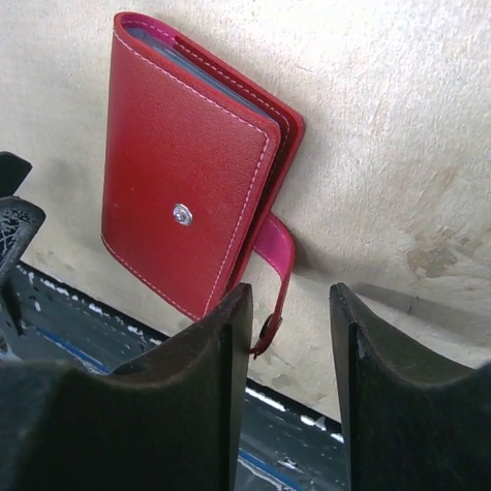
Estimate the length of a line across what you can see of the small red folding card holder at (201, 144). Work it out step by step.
True size ≈ 10.9 cm
Opposite edges: (191, 318), (210, 53)
Apparent size = √((210 - 191)² + (318 - 53)²) = 266 px
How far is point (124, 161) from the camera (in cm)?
15.8
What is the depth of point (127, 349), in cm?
27.4
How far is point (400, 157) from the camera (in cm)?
12.3
